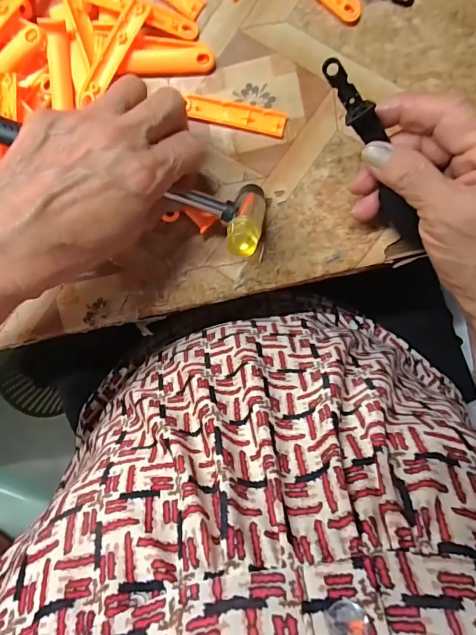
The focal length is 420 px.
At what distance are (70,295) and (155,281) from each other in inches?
2.47

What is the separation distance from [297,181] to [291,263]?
0.055 meters

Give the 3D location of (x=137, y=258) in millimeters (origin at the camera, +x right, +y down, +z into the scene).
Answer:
(-71, -42, 289)

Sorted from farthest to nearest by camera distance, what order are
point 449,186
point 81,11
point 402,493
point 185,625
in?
point 81,11
point 449,186
point 402,493
point 185,625

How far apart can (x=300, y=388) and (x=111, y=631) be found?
157 mm

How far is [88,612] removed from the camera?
6.45 inches

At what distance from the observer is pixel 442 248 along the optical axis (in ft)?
0.775

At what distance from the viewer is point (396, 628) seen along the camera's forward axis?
0.153 meters

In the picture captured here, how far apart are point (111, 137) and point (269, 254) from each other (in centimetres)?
13.3

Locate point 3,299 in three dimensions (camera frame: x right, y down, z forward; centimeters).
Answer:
(-11.2, -0.9, 19.3)

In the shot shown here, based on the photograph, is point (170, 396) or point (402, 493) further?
point (170, 396)

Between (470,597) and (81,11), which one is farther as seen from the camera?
(81,11)

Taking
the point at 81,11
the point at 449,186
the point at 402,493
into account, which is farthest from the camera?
the point at 81,11

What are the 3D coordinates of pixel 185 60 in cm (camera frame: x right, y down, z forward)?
(-3.5, -16.9, 26.8)

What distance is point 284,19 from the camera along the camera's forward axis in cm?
27.2

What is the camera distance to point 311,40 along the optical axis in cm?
27.3

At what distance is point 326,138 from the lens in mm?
282

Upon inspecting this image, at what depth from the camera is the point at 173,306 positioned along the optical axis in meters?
0.299

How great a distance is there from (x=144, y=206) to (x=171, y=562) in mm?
163

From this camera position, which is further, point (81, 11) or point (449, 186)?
point (81, 11)

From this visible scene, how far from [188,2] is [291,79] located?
0.084 metres

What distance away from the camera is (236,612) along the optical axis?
15.8 cm

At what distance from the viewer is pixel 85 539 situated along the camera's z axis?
0.189 m
